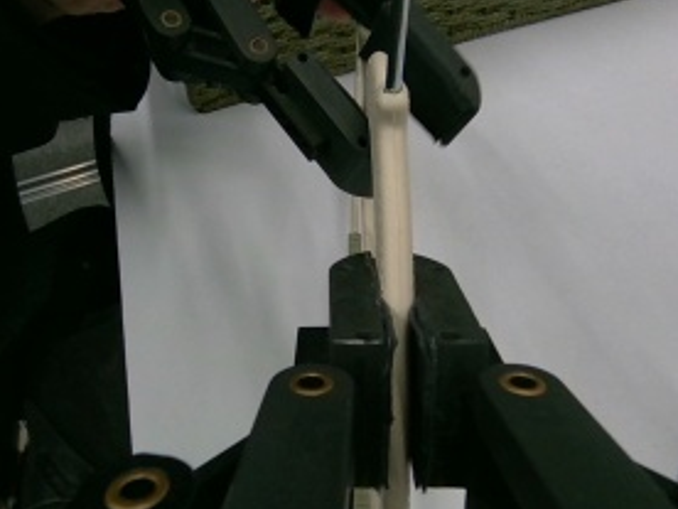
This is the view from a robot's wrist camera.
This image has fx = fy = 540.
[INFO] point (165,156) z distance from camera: 34 centimeters
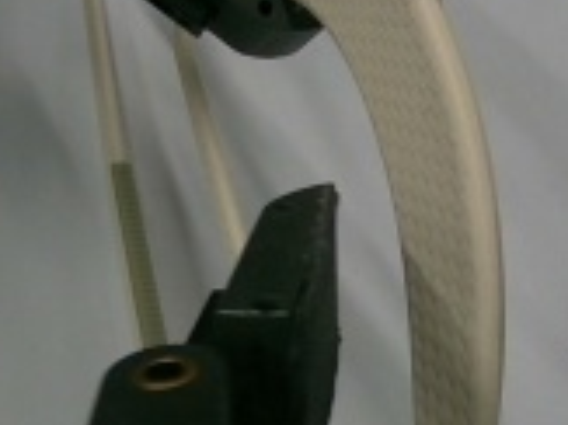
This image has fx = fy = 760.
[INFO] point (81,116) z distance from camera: 26 centimeters
